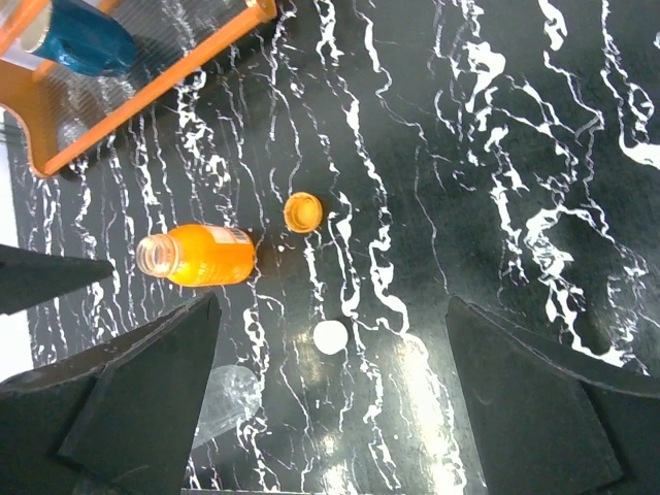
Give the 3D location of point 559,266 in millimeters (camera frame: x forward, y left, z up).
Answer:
(304, -171, -11)

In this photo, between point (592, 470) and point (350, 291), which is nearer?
point (592, 470)

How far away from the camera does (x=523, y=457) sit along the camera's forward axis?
89 mm

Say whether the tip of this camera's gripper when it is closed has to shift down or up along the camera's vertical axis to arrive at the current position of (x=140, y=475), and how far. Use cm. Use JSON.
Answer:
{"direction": "down", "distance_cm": 3.1}

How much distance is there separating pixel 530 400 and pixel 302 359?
356mm

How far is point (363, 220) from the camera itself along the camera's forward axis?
0.388 meters

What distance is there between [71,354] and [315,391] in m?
0.476

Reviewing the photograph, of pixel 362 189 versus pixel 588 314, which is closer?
pixel 588 314

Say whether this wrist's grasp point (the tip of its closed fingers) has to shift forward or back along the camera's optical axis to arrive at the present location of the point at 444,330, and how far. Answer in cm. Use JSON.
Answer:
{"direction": "forward", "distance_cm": 19.8}

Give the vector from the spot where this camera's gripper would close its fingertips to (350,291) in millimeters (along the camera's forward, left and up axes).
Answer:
(246, -17, -19)

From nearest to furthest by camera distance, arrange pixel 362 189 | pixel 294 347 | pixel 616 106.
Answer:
pixel 616 106, pixel 362 189, pixel 294 347

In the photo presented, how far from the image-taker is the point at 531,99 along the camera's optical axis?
0.314 meters

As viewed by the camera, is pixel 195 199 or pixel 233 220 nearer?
pixel 233 220

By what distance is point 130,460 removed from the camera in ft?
0.284

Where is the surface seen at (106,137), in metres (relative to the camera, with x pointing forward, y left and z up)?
(0.609, 0.346, 0.174)

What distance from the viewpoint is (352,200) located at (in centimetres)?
39.5

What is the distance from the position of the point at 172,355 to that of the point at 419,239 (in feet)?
0.922

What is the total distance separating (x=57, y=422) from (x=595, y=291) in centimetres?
32.8

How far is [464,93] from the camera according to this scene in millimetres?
340

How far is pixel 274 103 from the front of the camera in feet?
1.458

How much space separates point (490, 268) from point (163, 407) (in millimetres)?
285

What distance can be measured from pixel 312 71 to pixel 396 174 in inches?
5.87

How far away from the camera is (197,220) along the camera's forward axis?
1.657 feet

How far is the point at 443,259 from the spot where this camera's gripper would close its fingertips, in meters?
0.222

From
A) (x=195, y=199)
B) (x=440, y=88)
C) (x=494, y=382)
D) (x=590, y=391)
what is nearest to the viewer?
(x=590, y=391)

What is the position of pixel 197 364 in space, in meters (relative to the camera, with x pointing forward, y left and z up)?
(0.127, 0.043, -0.036)

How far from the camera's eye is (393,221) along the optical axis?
14.65 inches
